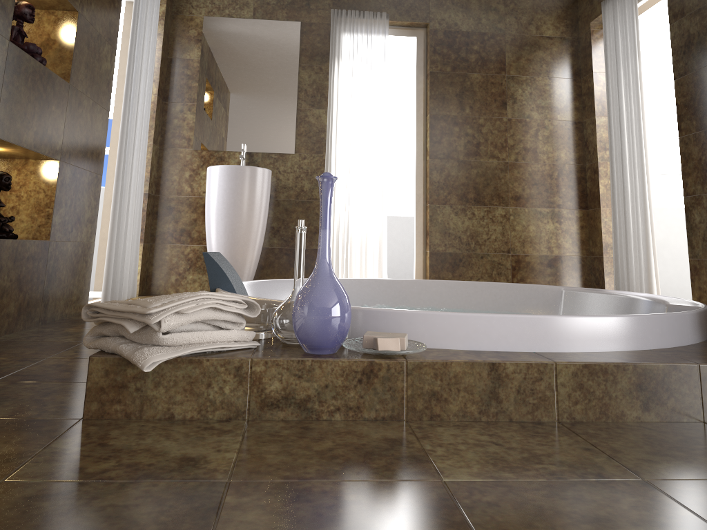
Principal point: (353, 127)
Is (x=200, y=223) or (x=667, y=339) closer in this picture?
(x=667, y=339)

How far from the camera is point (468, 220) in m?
4.60

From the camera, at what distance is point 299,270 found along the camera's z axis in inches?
59.5

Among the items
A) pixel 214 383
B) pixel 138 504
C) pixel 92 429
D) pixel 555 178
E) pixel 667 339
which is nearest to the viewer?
pixel 138 504

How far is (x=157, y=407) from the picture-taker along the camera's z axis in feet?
4.05

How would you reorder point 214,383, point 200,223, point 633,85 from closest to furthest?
point 214,383 < point 633,85 < point 200,223

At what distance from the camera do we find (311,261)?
14.6 ft

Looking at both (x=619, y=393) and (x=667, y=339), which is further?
(x=667, y=339)

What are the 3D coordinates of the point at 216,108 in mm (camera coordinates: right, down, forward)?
(-1056, -147, 4597)

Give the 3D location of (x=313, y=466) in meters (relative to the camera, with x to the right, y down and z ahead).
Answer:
(-0.07, 0.56, 0.99)

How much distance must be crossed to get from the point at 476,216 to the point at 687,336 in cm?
298

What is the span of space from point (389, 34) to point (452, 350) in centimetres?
377

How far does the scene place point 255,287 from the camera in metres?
2.60

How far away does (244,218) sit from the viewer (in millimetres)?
4047

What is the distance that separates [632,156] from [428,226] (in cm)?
153

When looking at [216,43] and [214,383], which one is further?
[216,43]

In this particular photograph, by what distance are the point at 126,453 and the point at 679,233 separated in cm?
426

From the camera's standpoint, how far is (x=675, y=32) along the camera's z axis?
3.68 metres

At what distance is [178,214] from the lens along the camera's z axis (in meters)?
4.43

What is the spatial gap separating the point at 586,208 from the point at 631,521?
13.6 ft

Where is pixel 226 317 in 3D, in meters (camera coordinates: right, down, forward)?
(-0.29, 0.43, 1.35)

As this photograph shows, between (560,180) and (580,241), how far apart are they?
1.62ft

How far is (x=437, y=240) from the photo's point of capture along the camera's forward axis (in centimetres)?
455
